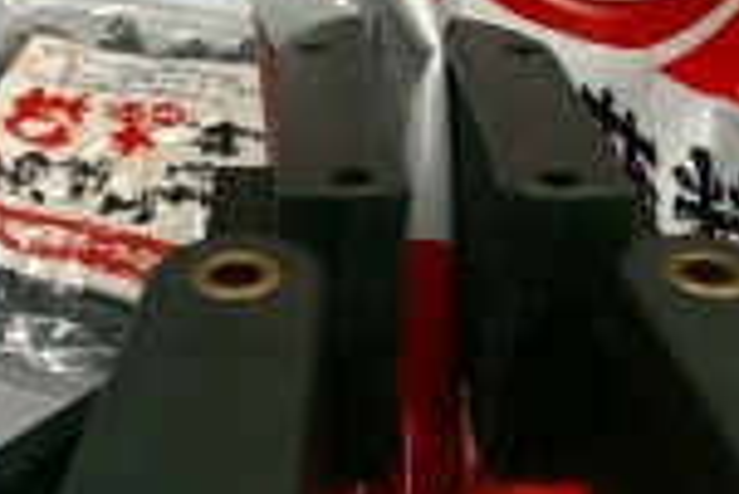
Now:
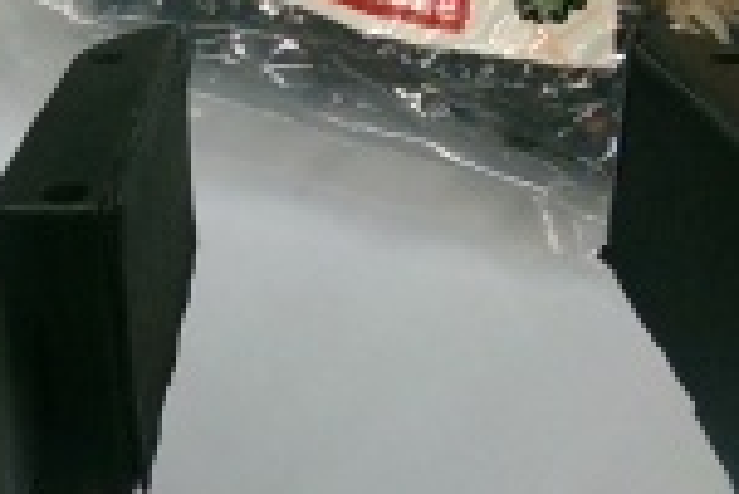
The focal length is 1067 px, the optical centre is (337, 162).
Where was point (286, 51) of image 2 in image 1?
[66, 334]
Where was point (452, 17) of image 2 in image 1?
hidden
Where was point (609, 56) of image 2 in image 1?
hidden
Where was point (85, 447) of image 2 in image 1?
on the gripper
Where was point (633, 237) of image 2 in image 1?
on the gripper
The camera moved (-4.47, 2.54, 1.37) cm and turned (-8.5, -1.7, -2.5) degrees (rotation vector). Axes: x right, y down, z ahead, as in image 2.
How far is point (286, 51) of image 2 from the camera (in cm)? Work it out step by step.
Same point in image 1: (66, 334)
Lens distortion: small
Corrected for the turn = (66, 334) rotated by (8.5, 1.7, 2.5) degrees = (99, 163)
Parallax in x = 99 - 286 = -187 px
Pixels from centre = 99 - 337 = -238 px
Depth = (focal length · move right - pixels from centre · move ahead) / parallax = (1067 · (-4.47) - (-238) · 1.37) / (-187) = (-4769.49 - (-326.06)) / (-187) = -4443.43 / (-187) = 23.8 cm
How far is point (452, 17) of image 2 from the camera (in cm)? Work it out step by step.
Same point in image 1: hidden, so can't triangulate
Depth ≈ 25.6 cm
